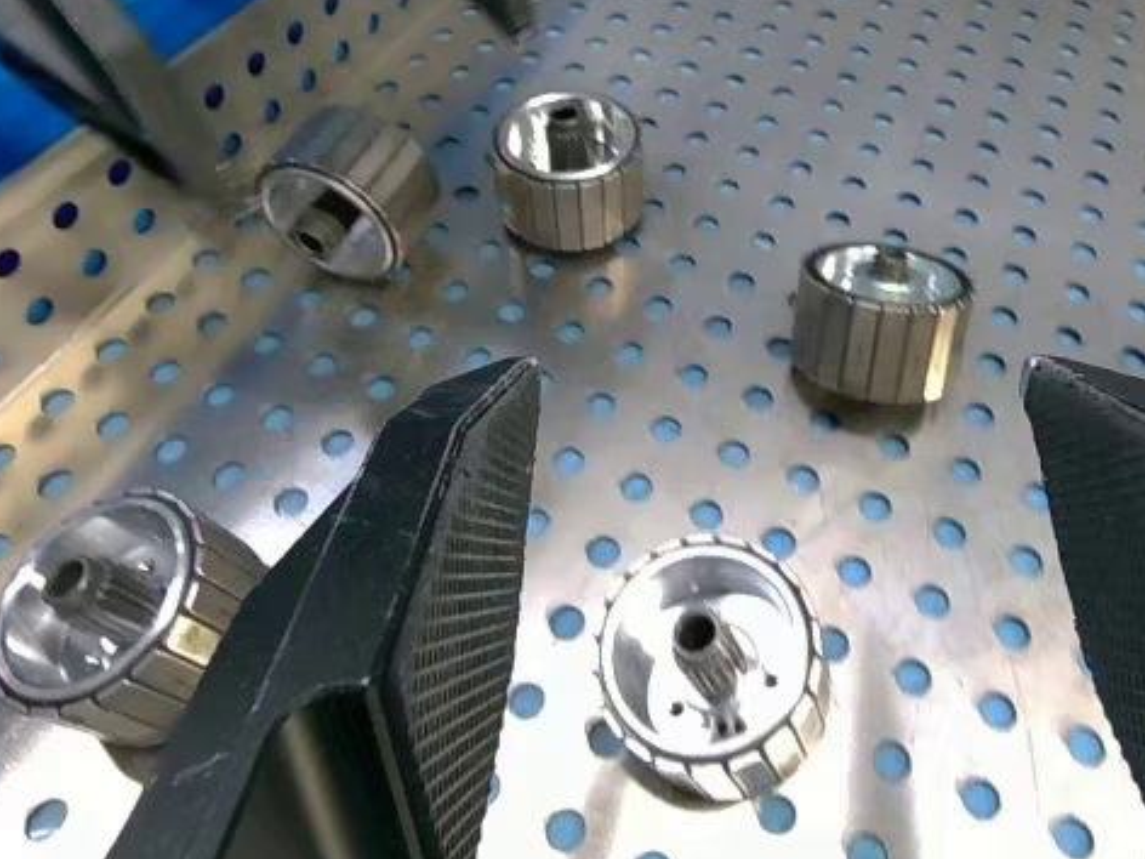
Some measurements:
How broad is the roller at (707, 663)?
3.6 centimetres
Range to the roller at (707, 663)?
14.6 centimetres
